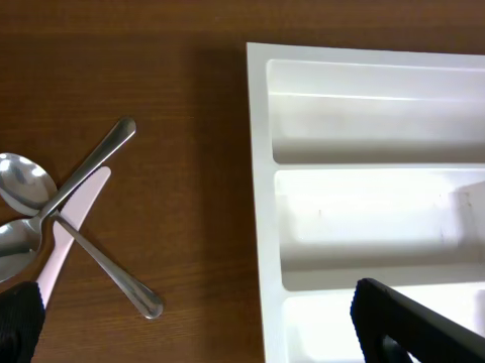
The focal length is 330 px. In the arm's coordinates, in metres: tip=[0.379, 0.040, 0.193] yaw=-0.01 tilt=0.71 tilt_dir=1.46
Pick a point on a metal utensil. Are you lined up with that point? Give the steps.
Metal utensil: at (4, 252)
Going straight down, the gripper lands at: (177, 276)
Gap right in the image: about -0.142 m
Gap up in the image: about 0.018 m
Image right, in the arm's axes = (cos(yaw), sin(yaw)) = (cos(-0.01), sin(-0.01)) = (1.000, -0.010)
Image up, in the arm's axes = (-sin(yaw), cos(yaw)) = (0.010, 1.000)
Move = gap right * image right + gap up * image up = -0.142 * (1.000, -0.010) + 0.018 * (0.010, 1.000) = (-0.142, 0.019) m
Target = tip + move = (0.379, 0.040) + (-0.142, 0.019) = (0.237, 0.059) m
Distance to move = sqrt((-0.142)^2 + 0.019^2) = 0.143 m
Lined up (within 0.02 m)? 0.143 >= 0.02, so no
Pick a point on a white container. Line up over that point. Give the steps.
White container: at (386, 127)
Going straight down, the gripper lands at: (177, 276)
Gap right in the image: about 0.216 m
Gap up in the image: about 0.153 m
Image right, in the arm's axes = (cos(yaw), sin(yaw)) = (cos(-0.01), sin(-0.01)) = (1.000, -0.010)
Image up, in the arm's axes = (-sin(yaw), cos(yaw)) = (0.010, 1.000)
Move = gap right * image right + gap up * image up = 0.216 * (1.000, -0.010) + 0.153 * (0.010, 1.000) = (0.218, 0.151) m
Target = tip + move = (0.379, 0.040) + (0.218, 0.151) = (0.597, 0.191) m
Distance to move = sqrt(0.218^2 + 0.151^2) = 0.265 m
Already lined up (within 0.02 m)? 0.265 >= 0.02, so no
